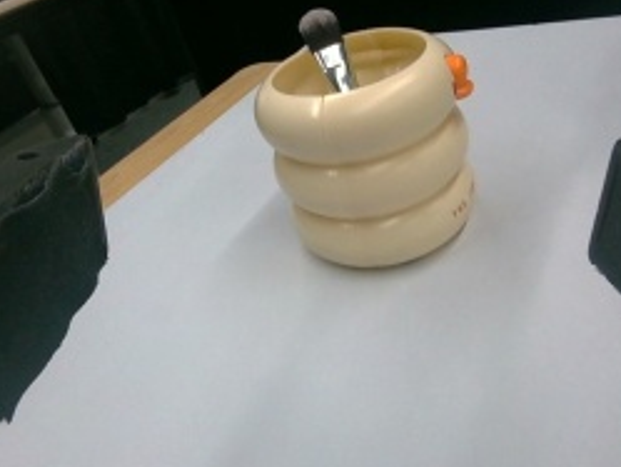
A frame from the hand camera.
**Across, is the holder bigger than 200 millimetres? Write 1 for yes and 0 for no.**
0

